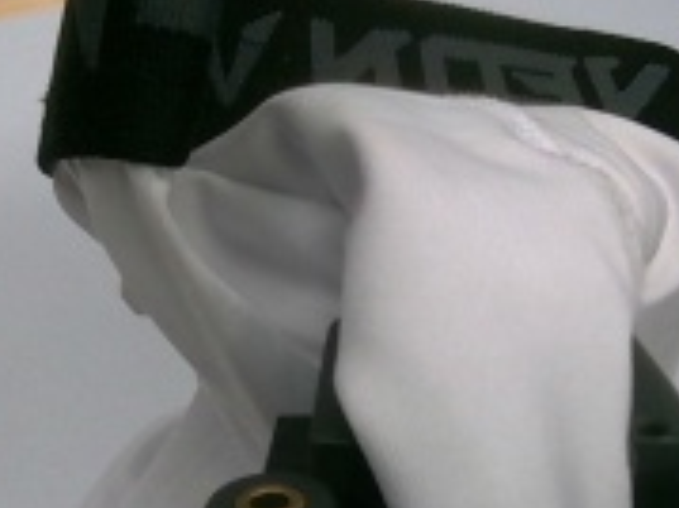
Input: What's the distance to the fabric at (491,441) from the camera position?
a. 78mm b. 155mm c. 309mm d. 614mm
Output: a
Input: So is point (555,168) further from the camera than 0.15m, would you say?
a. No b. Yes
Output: a
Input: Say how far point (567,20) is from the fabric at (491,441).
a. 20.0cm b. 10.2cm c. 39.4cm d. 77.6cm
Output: c
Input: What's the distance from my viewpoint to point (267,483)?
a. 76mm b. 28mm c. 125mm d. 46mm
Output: a
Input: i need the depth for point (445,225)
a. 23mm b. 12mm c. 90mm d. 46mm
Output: c
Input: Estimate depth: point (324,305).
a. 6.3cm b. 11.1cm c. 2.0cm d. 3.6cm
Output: b
